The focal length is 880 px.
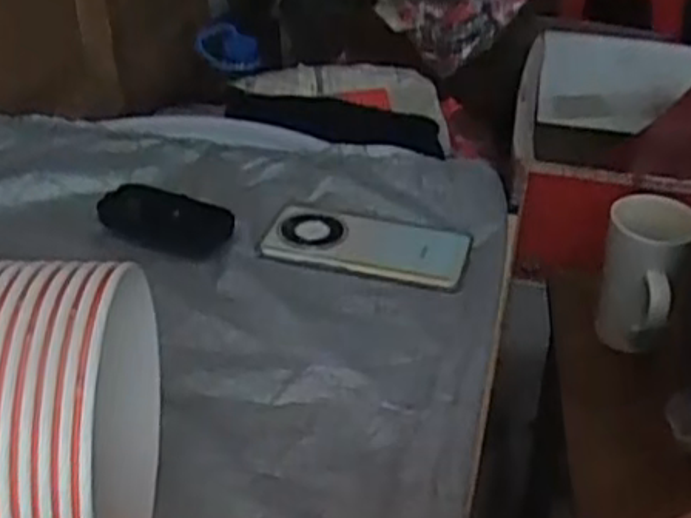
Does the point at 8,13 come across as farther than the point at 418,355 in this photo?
Yes

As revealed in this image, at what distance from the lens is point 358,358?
0.60 meters

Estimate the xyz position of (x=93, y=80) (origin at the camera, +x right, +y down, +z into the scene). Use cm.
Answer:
(-36.7, -26.0, 128.7)

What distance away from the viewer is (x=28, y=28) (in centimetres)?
125.5

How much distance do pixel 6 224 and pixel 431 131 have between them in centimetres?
61.6

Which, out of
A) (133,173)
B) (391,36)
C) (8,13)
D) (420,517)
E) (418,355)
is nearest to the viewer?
(420,517)

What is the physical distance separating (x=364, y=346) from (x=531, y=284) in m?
0.79

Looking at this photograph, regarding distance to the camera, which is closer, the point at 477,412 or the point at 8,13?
the point at 477,412

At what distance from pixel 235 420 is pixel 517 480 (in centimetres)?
78.8

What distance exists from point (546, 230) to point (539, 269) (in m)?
0.07

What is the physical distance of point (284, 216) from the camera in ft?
2.45

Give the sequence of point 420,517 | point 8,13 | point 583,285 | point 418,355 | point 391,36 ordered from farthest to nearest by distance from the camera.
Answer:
point 391,36 → point 8,13 → point 583,285 → point 418,355 → point 420,517

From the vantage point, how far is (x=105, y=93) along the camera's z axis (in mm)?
1300

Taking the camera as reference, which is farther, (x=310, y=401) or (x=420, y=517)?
(x=310, y=401)

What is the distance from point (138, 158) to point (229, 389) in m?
0.31

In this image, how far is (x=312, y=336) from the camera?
2.026 feet

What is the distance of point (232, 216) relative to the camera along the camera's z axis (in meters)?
0.71

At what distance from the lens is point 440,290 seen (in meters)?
0.67

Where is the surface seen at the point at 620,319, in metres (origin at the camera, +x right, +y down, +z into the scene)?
(0.268, 0.059, 0.847)

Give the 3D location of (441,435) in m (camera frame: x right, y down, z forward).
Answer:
(0.060, 0.110, 0.548)

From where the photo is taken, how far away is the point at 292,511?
1.629 feet

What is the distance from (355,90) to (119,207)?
628 millimetres

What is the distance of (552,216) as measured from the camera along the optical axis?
1.29 meters
